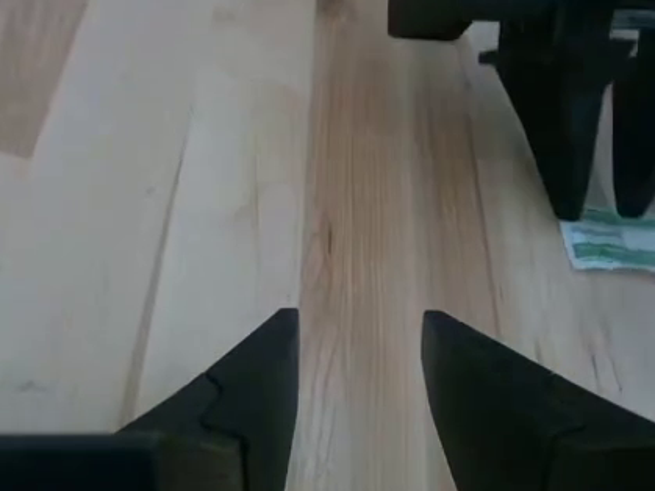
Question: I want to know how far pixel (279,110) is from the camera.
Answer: Maybe 19.4 cm.

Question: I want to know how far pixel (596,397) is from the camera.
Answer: Maybe 6.9 cm.

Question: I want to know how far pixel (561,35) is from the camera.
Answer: Maybe 17.6 cm.

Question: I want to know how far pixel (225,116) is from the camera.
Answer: Maybe 18.3 cm.

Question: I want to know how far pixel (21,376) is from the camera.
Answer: Maybe 12.5 cm.

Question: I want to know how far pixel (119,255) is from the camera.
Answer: Maybe 14.7 cm.

